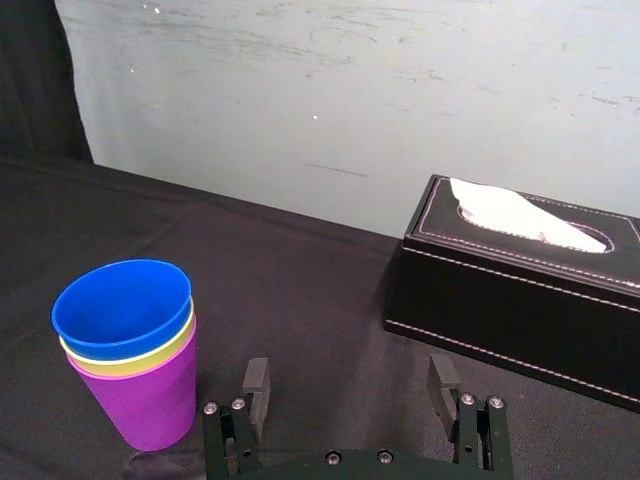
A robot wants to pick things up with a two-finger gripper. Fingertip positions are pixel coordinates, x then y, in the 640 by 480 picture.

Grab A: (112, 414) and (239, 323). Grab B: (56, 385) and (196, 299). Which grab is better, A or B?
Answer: B

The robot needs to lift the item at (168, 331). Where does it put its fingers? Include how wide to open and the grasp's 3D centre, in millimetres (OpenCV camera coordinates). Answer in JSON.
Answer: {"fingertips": [[42, 367], [213, 312]], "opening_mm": 86, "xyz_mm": [-101, 49, 211]}

